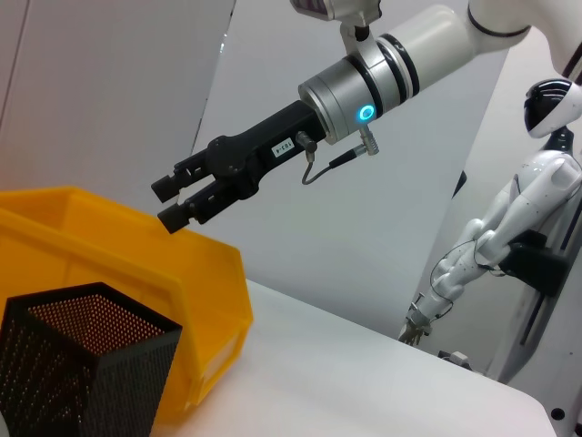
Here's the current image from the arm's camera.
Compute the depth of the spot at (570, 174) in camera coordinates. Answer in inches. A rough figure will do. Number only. 71
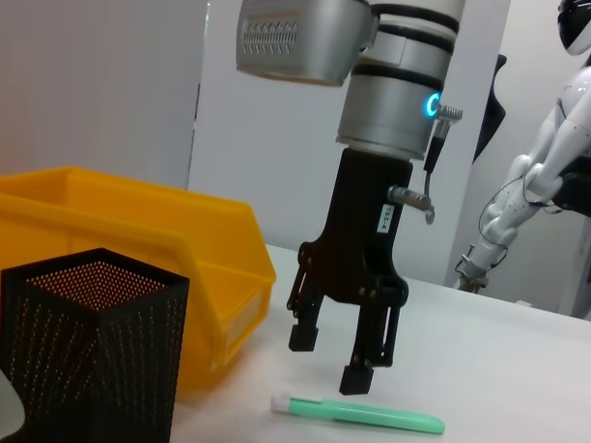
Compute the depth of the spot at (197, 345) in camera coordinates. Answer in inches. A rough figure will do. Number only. 16
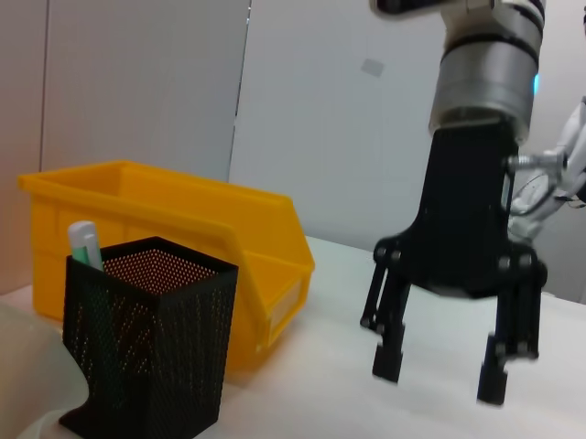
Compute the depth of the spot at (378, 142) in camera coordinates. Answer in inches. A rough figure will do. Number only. 32
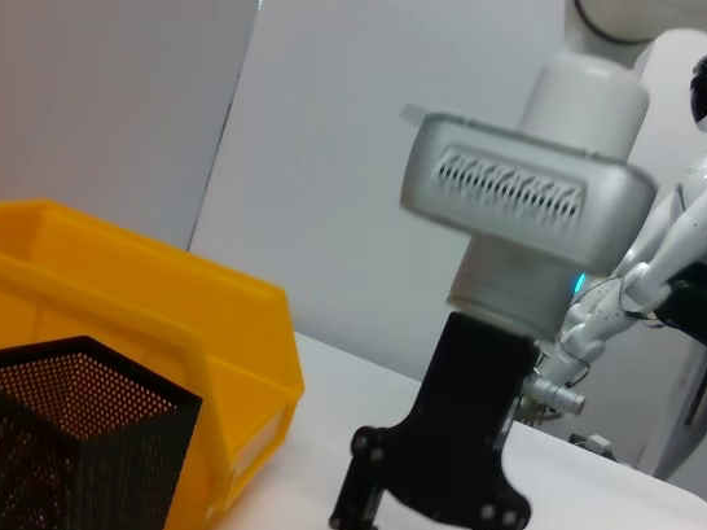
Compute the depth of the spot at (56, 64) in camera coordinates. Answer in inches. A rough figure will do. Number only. 22
